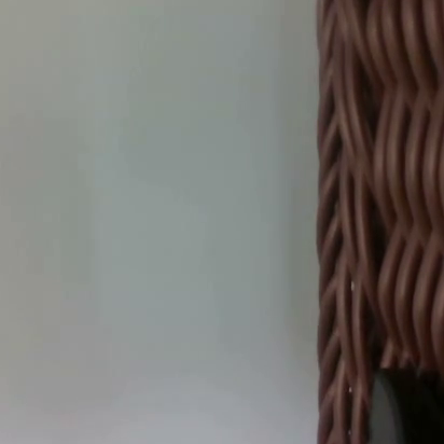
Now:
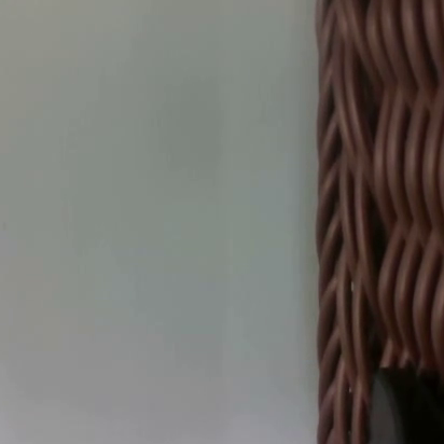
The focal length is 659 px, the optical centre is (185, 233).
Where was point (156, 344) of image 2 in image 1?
[84, 367]
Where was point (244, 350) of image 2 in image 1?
[170, 369]
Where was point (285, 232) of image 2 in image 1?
[204, 255]
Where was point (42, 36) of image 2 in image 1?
out of view
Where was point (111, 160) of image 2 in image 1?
[33, 195]
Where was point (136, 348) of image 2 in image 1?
[65, 372]
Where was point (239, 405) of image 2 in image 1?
[168, 421]
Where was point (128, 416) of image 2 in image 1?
[60, 437]
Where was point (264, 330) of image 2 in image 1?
[189, 348]
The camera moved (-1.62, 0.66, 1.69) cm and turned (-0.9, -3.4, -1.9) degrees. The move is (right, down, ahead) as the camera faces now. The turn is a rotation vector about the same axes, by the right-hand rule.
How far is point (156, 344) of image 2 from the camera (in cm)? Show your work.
In image 1: (84, 367)
Lens distortion: small
With the camera's turn undone = (84, 367) rotated by (0.9, 3.4, 1.9) degrees = (120, 353)
Parallax in x = 120 − 156 = -36 px
Pixels from centre = 120 − 185 = -65 px
Depth = (focal length × move right − pixels from centre × move ahead) / parallax = (659 × (-1.62) − (-65) × 1.69) / (-36) = (-1067.58 − (-109.85)) / (-36) = -957.73 / (-36) = 26.6 cm
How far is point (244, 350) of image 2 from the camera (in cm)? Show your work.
In image 1: (170, 369)
Lens distortion: small
With the camera's turn undone = (170, 369) rotated by (0.9, 3.4, 1.9) degrees = (205, 358)
Parallax in x = 205 − 244 = -39 px
Pixels from centre = 205 − 185 = 20 px
Depth = (focal length × move right − pixels from centre × move ahead) / parallax = (659 × (-1.62) − 20 × 1.69) / (-39) = (-1067.58 − 33.8) / (-39) = -1101.38 / (-39) = 28.2 cm
